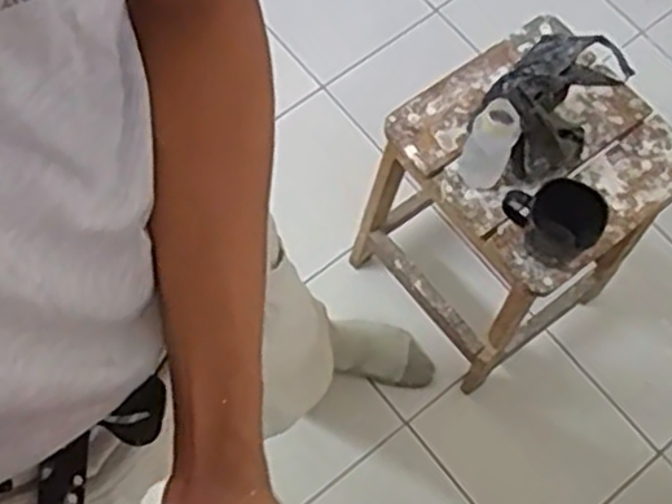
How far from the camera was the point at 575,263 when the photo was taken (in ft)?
3.39

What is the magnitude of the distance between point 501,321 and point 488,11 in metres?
0.91

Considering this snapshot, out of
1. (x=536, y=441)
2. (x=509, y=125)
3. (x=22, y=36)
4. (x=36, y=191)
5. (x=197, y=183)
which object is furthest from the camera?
(x=536, y=441)

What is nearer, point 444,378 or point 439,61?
point 444,378

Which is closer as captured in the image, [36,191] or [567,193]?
[36,191]

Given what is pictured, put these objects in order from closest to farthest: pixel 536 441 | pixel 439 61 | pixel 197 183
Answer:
1. pixel 197 183
2. pixel 536 441
3. pixel 439 61

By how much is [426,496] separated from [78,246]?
3.819ft

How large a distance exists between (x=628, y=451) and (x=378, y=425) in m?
0.42

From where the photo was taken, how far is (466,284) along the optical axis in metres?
1.56

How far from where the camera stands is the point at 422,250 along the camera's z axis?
161.8cm

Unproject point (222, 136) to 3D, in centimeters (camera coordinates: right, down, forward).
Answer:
(-5.9, -5.9, 44.1)

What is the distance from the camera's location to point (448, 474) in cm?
144.8

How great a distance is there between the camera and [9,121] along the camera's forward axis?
0.32 m

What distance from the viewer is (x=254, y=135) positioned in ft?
1.46

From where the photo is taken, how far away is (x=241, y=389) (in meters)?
0.42

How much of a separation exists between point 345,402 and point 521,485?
1.055 feet

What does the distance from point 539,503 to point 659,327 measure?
398 millimetres

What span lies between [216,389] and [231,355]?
0.058 feet

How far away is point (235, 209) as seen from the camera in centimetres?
44.0

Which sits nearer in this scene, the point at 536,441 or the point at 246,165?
the point at 246,165

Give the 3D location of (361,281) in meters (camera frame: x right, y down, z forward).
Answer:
(0.047, 0.055, 1.582)

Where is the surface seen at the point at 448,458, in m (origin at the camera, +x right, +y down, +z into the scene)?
(0.189, 0.346, 1.457)

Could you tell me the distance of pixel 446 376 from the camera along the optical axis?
1.50 meters
